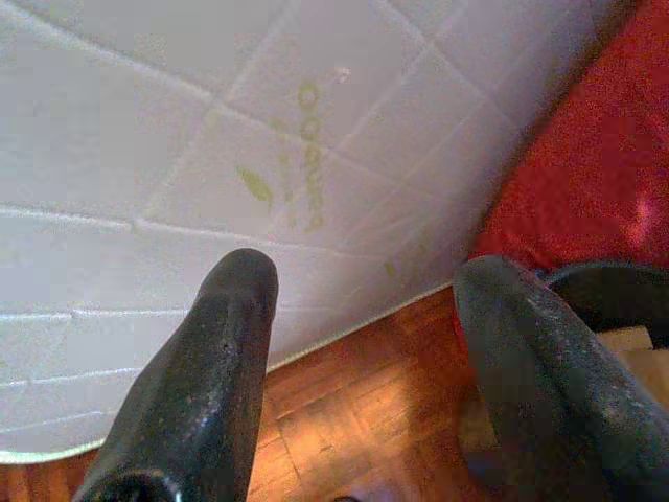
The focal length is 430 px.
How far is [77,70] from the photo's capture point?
0.680 feet

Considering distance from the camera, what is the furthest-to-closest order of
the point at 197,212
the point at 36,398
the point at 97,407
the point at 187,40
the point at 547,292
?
1. the point at 97,407
2. the point at 36,398
3. the point at 197,212
4. the point at 187,40
5. the point at 547,292

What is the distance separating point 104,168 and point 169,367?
0.780 ft

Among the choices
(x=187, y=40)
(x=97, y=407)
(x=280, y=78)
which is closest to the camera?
(x=187, y=40)

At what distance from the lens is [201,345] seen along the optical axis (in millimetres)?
65

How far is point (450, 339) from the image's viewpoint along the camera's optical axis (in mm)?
671

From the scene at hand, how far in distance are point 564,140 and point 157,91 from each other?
1.054 feet

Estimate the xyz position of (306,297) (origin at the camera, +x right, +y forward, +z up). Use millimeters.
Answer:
(-37, 521, -57)

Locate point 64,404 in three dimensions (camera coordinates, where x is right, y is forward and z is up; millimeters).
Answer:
(-309, 477, -173)

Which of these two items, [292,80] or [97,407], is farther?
[97,407]

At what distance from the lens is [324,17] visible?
0.775 feet

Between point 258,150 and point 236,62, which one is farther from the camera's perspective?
point 258,150

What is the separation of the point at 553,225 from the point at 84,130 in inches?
15.86

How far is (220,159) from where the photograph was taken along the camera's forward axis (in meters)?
0.288

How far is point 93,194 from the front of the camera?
26.9 cm

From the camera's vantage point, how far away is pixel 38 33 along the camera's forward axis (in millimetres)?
189

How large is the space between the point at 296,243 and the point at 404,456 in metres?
0.373

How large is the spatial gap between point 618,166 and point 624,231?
0.086 m

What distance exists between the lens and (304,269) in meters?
0.459

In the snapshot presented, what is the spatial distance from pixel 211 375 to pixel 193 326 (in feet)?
0.037

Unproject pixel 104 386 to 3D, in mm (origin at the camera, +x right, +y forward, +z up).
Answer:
(-266, 481, -155)

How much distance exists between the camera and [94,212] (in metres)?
0.281

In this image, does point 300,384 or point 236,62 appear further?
point 300,384
